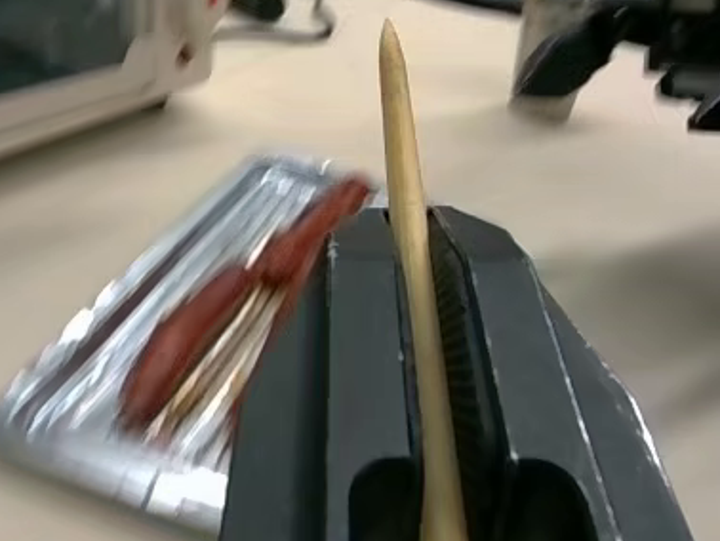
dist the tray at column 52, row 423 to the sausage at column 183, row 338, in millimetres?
I'd say 48 millimeters.
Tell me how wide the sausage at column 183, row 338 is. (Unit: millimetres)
Best guess: 18 millimeters.
